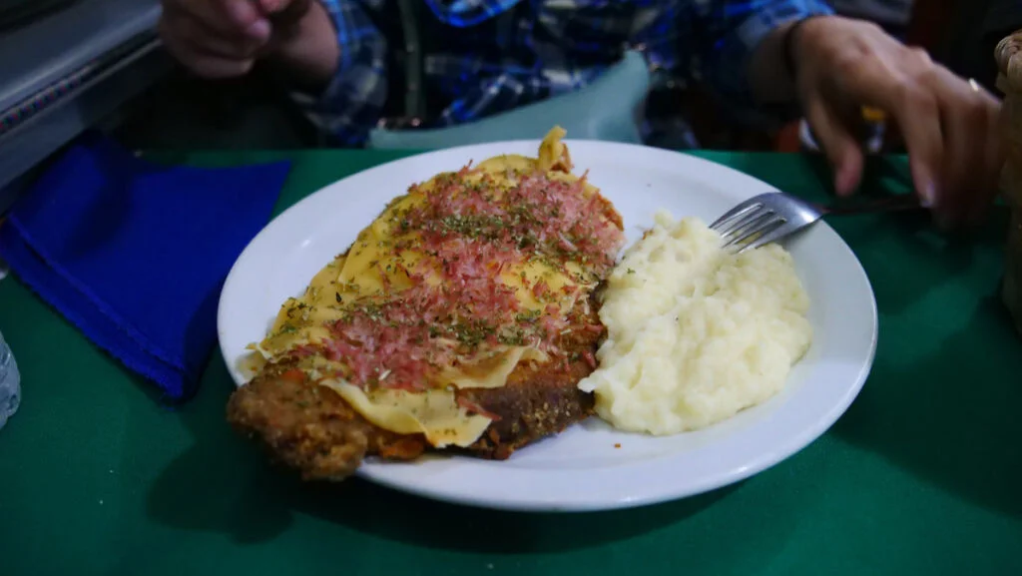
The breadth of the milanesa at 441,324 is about 11.5 cm.
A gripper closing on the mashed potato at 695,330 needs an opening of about 8.5 cm.
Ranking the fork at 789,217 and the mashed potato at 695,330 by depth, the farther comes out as the fork.
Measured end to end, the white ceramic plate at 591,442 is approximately 26.8 cm.
